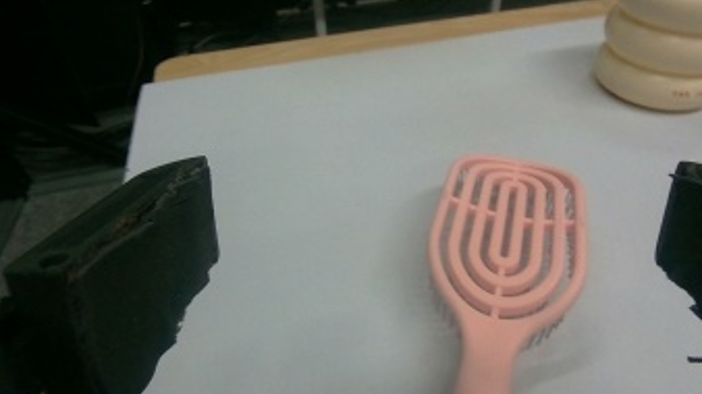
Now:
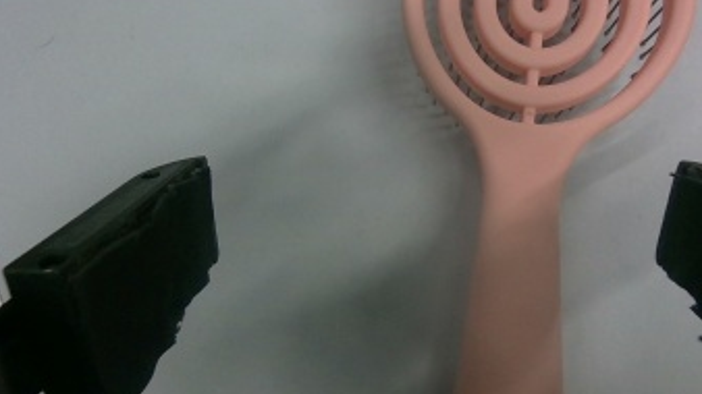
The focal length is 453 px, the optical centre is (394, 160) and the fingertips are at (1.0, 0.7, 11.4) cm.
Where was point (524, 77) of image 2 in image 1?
[493, 291]
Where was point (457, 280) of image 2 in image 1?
out of view
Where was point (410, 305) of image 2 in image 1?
out of view
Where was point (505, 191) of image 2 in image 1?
[476, 357]
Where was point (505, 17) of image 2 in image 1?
[484, 258]
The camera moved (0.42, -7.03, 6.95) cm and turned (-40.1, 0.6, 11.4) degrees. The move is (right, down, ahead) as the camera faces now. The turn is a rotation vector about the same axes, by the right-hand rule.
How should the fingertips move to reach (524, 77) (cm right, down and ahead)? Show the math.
Same point in image 1: (493, 291)
Lens distortion: small
Corrected for the turn = (493, 291) rotated by (40.1, -0.6, -11.4) degrees = (486, -64)
Parallax in y = -64 - 77 = -141 px
Pixels from centre = -64 - 160 = -224 px
Depth = (focal length * move down - pixels from centre * move ahead) / parallax = (453 * (-7.03) - (-224) * 6.95) / (-141) = (-3184.59 - (-1556.8)) / (-141) = -1627.79 / (-141) = 11.5 cm
Right of the camera = (x - centre x) * depth / focal length = (524 - 394) * 11.5 / 453 = 3.3 cm
Down from the camera = (y - centre y) * depth / focal length = (77 - 160) * 11.5 / 453 = -2.1 cm
From the fingertips = (right, down, depth) - fingertips = (3.3, -2.1, 11.5) - (1.0, 0.7, 11.4) = (2.3, -2.8, 0.1) cm
Between the fingers? no
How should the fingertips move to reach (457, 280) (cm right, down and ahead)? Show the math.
Same point in image 1: out of view, so can't triangulate
Depth by eye: about 13.7 cm
Right of the camera = (x - centre x) * depth / focal length = (457 - 394) * 13.7 / 453 = 1.9 cm
Down from the camera = (y - centre y) * depth / focal length = (280 - 160) * 13.7 / 453 = 3.6 cm
From the fingertips = (right, down, depth) - fingertips = (1.9, 3.6, 13.7) - (1.0, 0.7, 11.4) = (0.9, 2.9, 2.3) cm
Between the fingers? no
